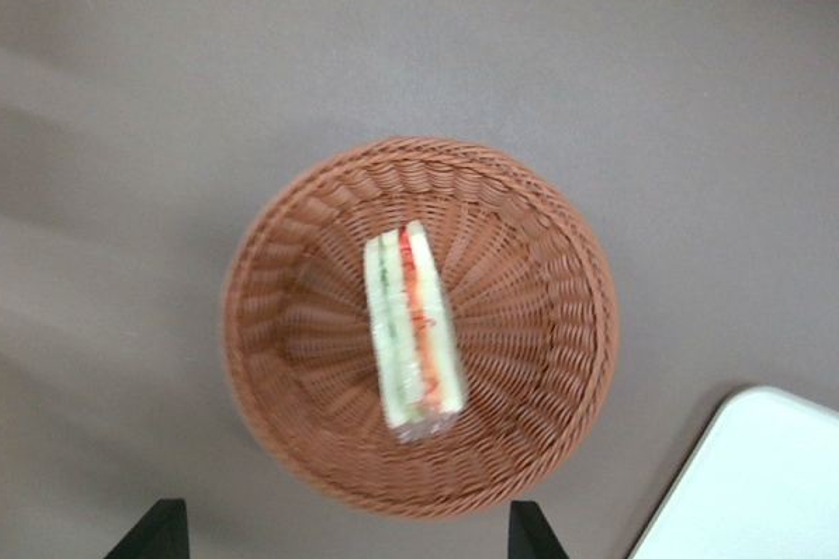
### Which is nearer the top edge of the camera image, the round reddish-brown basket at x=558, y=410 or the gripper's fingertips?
The round reddish-brown basket at x=558, y=410.

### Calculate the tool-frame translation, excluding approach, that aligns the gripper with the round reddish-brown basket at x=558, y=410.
14.3 centimeters to the right, 5.1 centimeters down.

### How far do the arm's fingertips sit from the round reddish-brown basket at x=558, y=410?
29.7 centimeters.

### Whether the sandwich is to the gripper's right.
Yes.

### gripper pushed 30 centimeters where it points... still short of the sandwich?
No.

